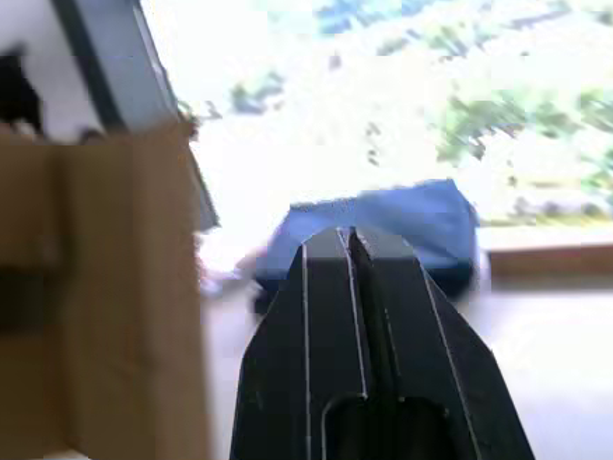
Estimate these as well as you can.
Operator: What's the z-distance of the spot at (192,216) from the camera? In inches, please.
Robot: 5.5 inches or so.
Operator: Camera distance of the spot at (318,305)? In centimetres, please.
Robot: 7.3 centimetres from the camera.
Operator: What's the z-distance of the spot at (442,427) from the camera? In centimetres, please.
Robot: Approximately 6.1 centimetres.
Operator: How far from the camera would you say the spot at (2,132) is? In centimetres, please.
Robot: The spot at (2,132) sits about 15.4 centimetres away.
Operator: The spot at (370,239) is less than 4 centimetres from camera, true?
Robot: No.
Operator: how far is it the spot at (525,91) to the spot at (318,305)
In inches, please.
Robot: Straight line: 44.7 inches.
